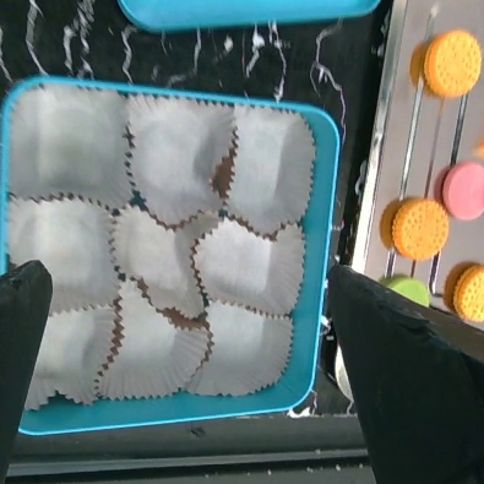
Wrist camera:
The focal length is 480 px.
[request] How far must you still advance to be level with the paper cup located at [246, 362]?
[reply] ~1.8 in
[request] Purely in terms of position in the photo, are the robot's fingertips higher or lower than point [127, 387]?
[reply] higher
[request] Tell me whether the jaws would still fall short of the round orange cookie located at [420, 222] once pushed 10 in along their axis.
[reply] no
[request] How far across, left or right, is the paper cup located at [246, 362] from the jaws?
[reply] right: 1.3 in
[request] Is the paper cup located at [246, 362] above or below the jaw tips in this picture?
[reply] below
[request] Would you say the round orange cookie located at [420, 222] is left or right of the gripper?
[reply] right
